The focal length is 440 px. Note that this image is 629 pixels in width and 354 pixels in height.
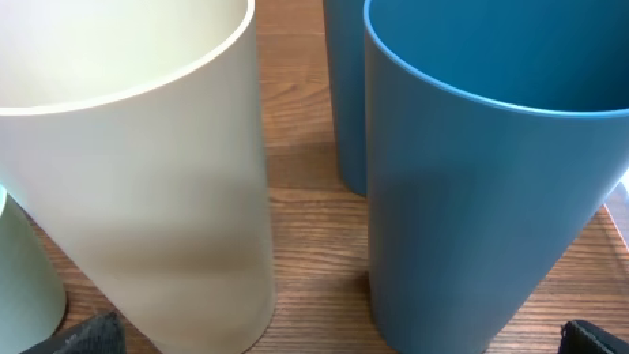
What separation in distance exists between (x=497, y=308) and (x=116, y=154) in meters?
0.14

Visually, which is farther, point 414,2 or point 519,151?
point 414,2

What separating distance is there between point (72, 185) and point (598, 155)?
0.422 feet

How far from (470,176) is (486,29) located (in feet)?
0.26

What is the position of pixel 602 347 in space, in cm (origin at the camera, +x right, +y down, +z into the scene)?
(5.2, 3.1, 7.6)

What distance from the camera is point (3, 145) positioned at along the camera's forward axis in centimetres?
10.6

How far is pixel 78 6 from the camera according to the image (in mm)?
157

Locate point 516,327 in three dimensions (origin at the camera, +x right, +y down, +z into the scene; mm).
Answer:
(107, 79, 225)

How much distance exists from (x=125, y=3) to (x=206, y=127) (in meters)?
0.07

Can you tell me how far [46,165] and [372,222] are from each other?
10.9 centimetres

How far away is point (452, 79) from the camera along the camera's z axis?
175 mm

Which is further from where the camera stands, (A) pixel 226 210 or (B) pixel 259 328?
(B) pixel 259 328

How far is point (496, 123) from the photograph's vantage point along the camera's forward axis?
96mm

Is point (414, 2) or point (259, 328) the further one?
point (259, 328)

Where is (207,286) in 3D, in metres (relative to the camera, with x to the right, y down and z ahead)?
(-0.040, 0.041, 0.170)

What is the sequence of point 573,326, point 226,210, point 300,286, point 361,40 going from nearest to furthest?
point 573,326 < point 226,210 < point 361,40 < point 300,286

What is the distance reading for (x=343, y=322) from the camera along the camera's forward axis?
0.23m

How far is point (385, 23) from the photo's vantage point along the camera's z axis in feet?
0.48

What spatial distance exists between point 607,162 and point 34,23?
177 mm

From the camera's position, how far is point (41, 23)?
0.15m

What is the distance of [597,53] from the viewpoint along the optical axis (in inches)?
5.66

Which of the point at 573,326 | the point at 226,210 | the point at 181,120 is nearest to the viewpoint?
the point at 573,326

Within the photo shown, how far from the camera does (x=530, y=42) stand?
0.16 m
